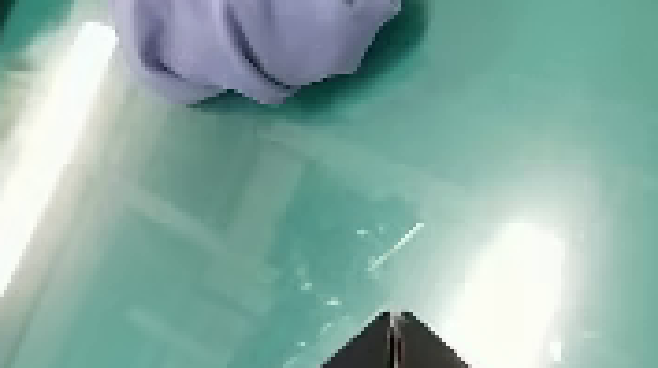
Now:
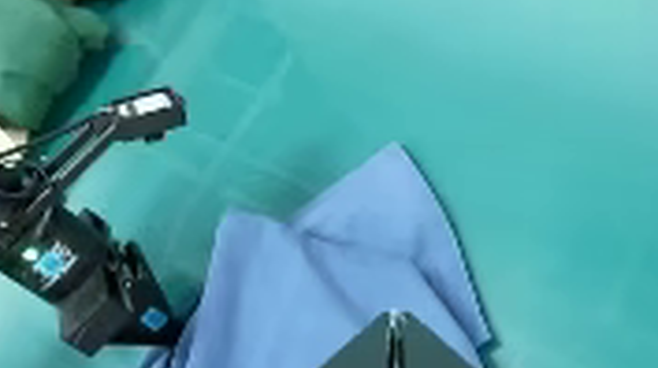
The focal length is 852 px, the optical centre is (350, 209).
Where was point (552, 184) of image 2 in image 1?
[569, 9]
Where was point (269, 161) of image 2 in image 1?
hidden
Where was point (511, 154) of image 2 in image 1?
out of view
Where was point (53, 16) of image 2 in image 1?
out of view
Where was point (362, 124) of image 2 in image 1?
out of view
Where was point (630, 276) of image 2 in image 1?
out of view
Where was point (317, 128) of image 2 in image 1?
out of view
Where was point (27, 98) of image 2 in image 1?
out of view
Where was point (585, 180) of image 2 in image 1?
out of view
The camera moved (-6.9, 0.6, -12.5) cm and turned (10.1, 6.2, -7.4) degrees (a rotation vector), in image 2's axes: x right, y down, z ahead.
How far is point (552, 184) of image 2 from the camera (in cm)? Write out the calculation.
Match in image 1: (569, 9)
Lens distortion: small
Corrected for the turn = (569, 9) rotated by (-10.1, -6.2, 7.4) degrees = (483, 188)
Shift in x = 483 - 552 = -69 px
Pixels from centre = 483 - 350 = 133 px
Depth = (focal length * move right - pixels from centre * move ahead) / shift = (852 * (-6.9) - 133 * (-12.5)) / (-69) = (-5878.8 - (-1662.5)) / (-69) = -4216.3 / (-69) = 61.1 cm
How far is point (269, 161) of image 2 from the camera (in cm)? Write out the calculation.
Match in image 1: hidden, so can't triangulate
Depth by eye ≈ 70.8 cm
